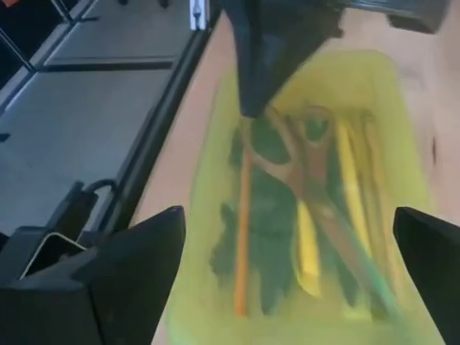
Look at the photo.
Which way is the scissors at 301,172, left or right of the gripper jaws?
right

Robot self-check: advance 17 centimeters in gripper direction; still short of the scissors at 301,172?
no

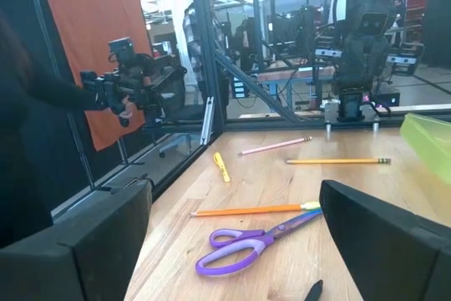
Which way is the purple scissors at 255,239, left or right of the gripper jaws?
right

Robot self-check: advance 5 centimeters in gripper direction; still short of the black pen at 316,288?
yes

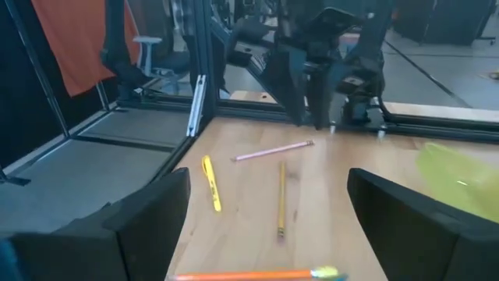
Which way is the yellow pencil at 281,218, left or right of the gripper jaws?
right

Robot self-check: advance 30 centimeters in gripper direction; still short of the yellow pencil at 281,218?
no

